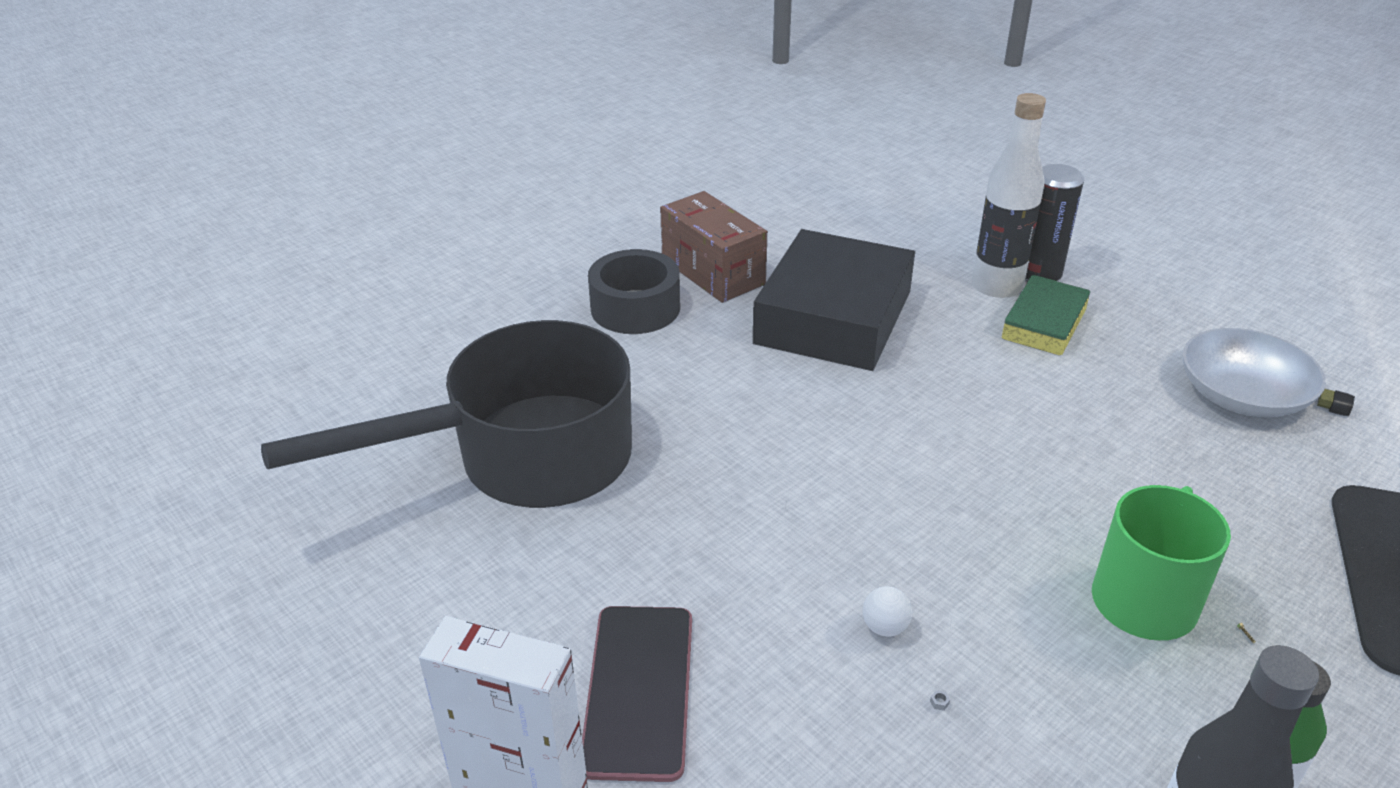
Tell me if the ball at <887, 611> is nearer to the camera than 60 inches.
Yes.
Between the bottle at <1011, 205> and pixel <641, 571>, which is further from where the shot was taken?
It's the bottle at <1011, 205>.
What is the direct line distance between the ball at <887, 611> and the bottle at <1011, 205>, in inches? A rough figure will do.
Just about 21 inches.
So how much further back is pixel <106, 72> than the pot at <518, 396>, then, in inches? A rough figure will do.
27 inches more distance.
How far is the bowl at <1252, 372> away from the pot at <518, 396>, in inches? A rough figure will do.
Roughly 30 inches.
